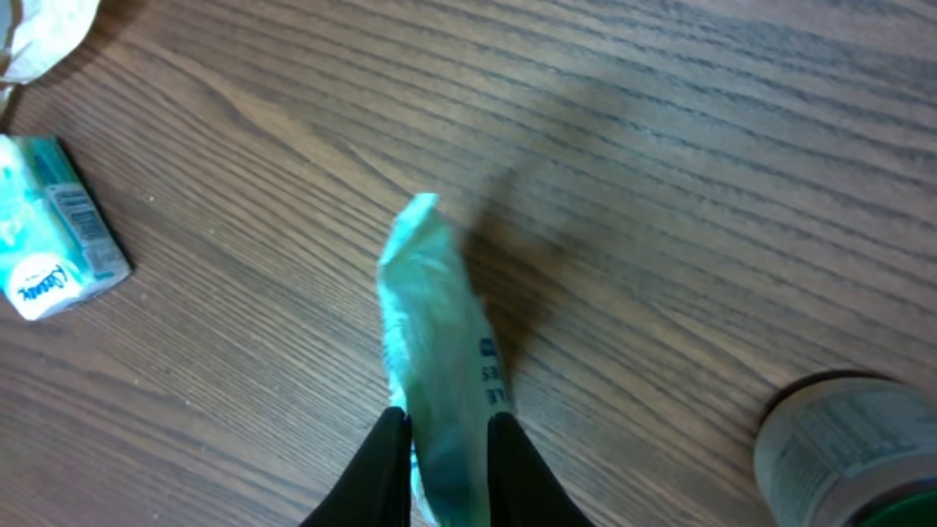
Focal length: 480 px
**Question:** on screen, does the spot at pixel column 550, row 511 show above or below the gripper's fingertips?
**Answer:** In the picture, the spot at pixel column 550, row 511 is below the gripper's fingertips.

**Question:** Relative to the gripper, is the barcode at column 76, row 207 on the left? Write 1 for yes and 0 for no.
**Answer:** 1

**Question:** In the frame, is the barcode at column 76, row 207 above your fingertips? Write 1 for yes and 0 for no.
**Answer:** 1.

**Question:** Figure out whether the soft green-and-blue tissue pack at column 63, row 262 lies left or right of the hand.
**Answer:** Left, no doubt.

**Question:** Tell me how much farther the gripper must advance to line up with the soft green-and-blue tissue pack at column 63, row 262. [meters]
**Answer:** Close to 0.120 m.

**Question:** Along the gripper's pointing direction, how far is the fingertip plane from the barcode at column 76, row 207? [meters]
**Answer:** 0.139 m in the pointing direction.

